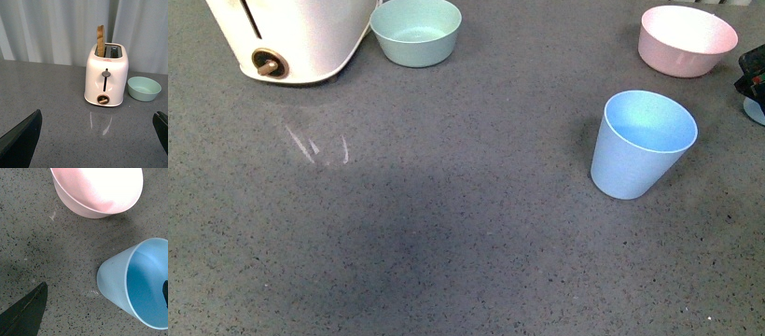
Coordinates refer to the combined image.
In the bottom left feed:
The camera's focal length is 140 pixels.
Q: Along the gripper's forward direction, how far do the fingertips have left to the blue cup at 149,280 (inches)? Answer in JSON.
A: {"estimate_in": 1.9}
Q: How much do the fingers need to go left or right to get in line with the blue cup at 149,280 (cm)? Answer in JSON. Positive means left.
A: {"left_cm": -5.7}
